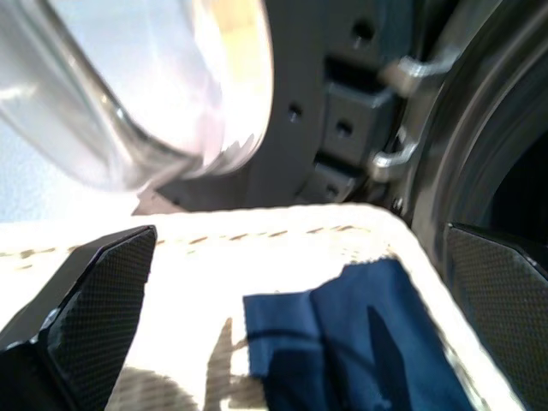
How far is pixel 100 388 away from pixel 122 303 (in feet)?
0.06

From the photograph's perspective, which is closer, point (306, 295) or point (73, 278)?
point (73, 278)

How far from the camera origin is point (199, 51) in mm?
175

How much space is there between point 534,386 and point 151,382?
209 millimetres

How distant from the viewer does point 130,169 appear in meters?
0.20

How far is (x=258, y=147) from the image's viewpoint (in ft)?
0.69

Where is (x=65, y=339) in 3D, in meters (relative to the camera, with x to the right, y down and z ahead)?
(-0.041, 0.027, 0.064)

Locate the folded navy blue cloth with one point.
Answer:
(367,352)

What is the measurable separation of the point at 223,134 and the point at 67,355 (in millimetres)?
160

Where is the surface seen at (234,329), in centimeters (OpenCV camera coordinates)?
(-2.8, 9.0, 23.8)

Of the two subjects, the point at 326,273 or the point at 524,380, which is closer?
the point at 524,380

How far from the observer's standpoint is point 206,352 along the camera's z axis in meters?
0.23

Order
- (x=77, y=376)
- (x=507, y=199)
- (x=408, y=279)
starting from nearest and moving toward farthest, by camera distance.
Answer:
(x=77, y=376) → (x=507, y=199) → (x=408, y=279)

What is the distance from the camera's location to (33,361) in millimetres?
59

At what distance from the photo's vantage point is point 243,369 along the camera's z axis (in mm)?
223

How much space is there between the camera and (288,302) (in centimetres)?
24.3

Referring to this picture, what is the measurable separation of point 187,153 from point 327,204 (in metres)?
0.10

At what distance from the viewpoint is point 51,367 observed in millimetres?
61
